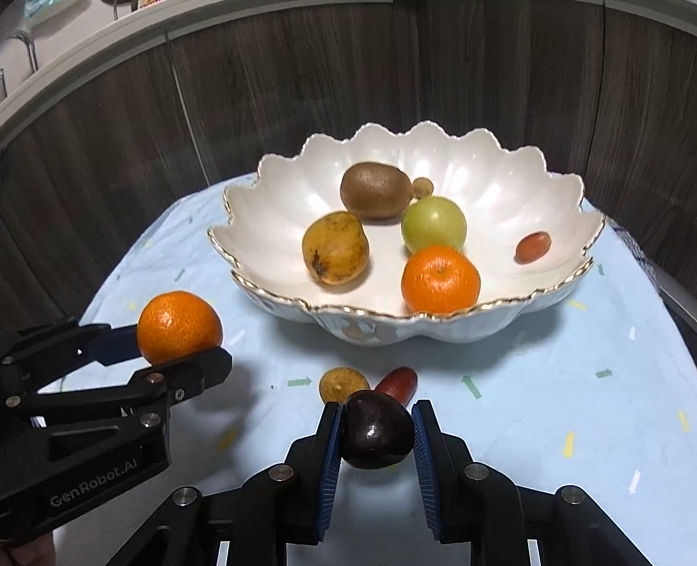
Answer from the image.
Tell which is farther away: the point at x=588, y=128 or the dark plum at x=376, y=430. the point at x=588, y=128
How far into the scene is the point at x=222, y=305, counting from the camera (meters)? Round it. 0.25 meters
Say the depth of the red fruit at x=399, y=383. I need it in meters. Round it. 0.16 meters
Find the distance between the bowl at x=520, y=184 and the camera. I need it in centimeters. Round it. 26 centimeters
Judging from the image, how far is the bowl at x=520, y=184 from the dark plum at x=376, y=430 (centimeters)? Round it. 26 centimeters
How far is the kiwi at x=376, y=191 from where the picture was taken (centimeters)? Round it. 26 centimeters
